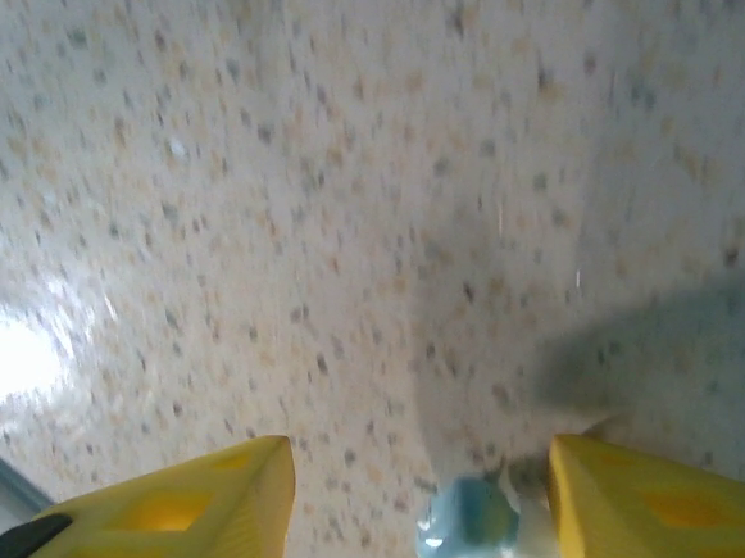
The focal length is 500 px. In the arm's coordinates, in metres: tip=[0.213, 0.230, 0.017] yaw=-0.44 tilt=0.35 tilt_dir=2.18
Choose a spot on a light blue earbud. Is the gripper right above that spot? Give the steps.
Light blue earbud: at (468, 541)
Where the gripper would land: (432, 435)
Offset right in the image ≈ 0.010 m
Offset up in the image ≈ -0.013 m
Image right, in the arm's axes = (cos(yaw), sin(yaw)) = (cos(-0.44), sin(-0.44)) = (0.905, -0.426)
Image up, in the arm's axes = (-sin(yaw), cos(yaw)) = (0.426, 0.905)
Move = offset right · image right + offset up · image up = 0.010 · (0.905, -0.426) + (-0.013) · (0.426, 0.905) = (0.004, -0.016) m
Goal = tip + move = (0.213, 0.230) + (0.004, -0.016) = (0.217, 0.214) m
Distance to move = √(0.004² + (-0.016)²) = 0.016 m
Lined up (within 0.02 m)? 0.016 < 0.02, so yes
